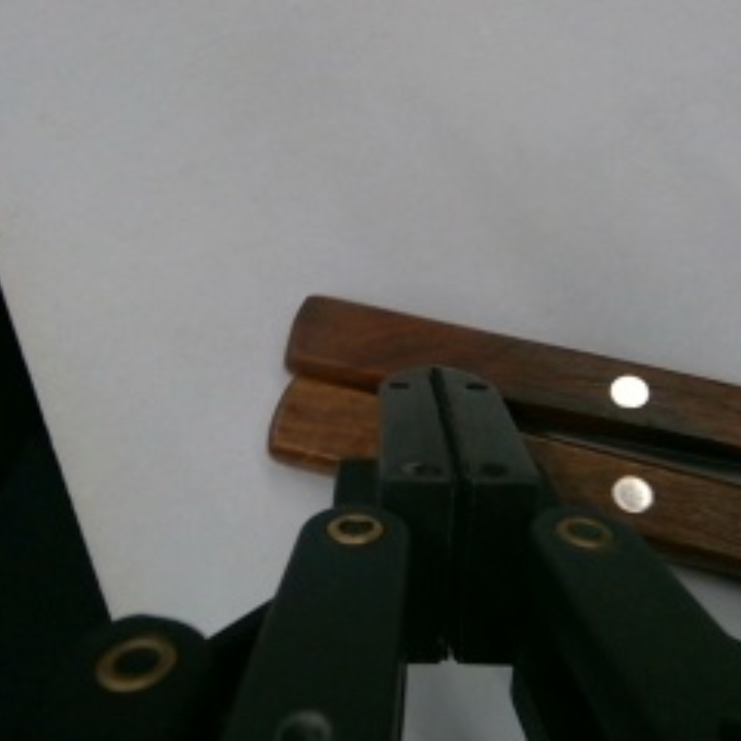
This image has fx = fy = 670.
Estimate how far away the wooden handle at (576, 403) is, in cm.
11.8
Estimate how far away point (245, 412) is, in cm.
13.0
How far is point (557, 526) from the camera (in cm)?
6.9
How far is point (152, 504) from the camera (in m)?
0.124
